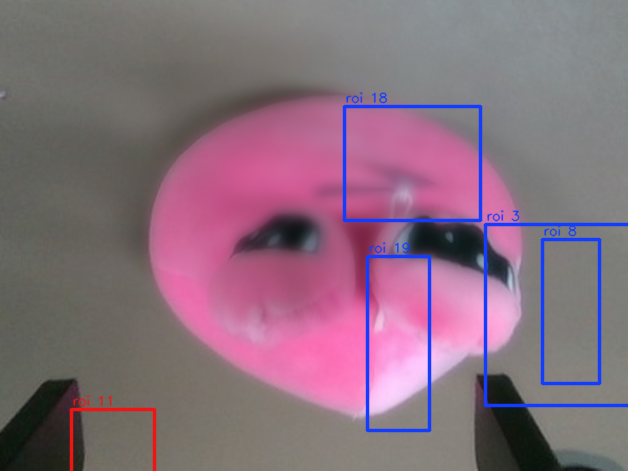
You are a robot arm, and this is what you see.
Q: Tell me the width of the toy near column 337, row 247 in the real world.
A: 164 mm
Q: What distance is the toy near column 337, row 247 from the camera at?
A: 237 mm
